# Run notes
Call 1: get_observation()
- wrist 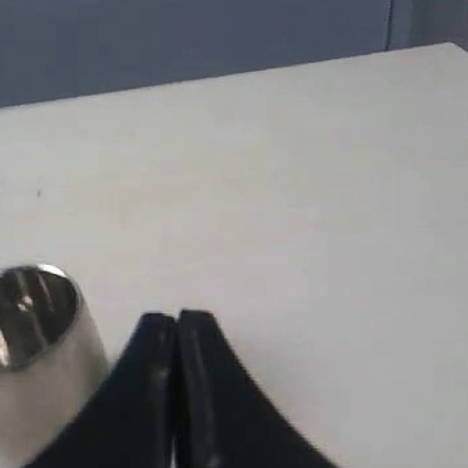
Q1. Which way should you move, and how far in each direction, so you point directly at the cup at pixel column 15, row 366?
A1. 6.7cm to the left, 9.4cm down

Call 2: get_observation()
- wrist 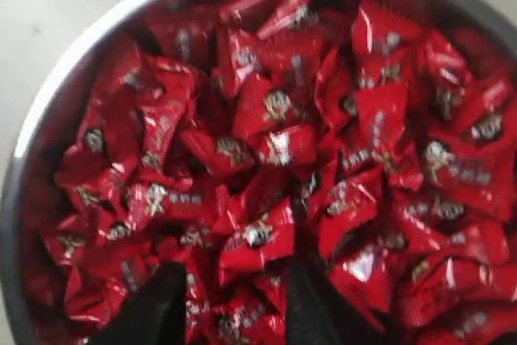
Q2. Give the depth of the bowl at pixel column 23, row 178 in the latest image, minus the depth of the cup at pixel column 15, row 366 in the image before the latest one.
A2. -6.0cm

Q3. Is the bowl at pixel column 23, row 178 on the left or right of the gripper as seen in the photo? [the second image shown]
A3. left

